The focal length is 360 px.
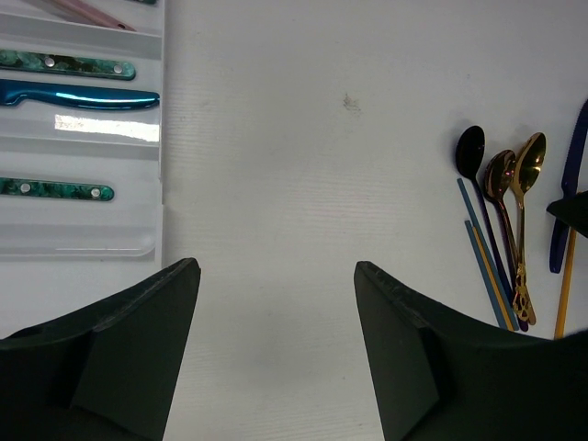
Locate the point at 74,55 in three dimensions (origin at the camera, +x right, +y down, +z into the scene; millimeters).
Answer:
(-162, -129, 267)

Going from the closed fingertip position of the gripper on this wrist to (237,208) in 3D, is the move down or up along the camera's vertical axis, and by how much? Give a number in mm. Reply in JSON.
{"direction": "up", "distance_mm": 33}

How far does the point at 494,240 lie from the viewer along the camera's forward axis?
1.260 feet

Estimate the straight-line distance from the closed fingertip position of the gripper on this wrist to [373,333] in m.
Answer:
0.048

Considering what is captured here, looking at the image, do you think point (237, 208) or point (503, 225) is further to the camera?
point (503, 225)

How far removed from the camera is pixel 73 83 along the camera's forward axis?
0.270 metres

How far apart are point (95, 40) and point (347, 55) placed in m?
0.211

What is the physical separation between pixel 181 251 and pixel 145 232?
32 mm

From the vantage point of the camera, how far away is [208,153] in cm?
30.2

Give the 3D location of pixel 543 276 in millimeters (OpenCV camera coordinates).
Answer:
(292, 57, 410)

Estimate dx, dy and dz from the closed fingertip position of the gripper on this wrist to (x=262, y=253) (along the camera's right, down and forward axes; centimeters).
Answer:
(-1.9, 0.7, 17.0)

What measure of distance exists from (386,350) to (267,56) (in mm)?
280

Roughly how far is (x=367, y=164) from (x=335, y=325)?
15.6 centimetres

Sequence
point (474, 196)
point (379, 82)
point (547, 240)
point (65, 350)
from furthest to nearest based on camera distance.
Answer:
point (547, 240), point (474, 196), point (379, 82), point (65, 350)

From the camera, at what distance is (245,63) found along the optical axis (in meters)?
0.306

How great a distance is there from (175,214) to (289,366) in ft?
0.565

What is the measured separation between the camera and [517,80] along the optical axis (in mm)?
385

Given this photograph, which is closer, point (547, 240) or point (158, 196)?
point (158, 196)

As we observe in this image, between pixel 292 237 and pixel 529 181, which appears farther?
pixel 529 181

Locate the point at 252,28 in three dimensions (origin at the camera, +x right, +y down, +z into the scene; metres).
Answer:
(-0.033, -0.170, 0.306)

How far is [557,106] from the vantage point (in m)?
0.402

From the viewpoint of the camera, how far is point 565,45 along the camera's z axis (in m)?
0.400

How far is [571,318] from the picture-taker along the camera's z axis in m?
0.424

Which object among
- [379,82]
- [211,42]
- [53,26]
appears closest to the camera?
[53,26]

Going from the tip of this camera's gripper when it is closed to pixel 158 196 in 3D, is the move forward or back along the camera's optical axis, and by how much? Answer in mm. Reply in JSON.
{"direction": "forward", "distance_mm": 140}

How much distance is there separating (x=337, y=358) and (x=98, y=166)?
27.0 cm

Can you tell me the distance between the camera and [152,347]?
10.2 centimetres
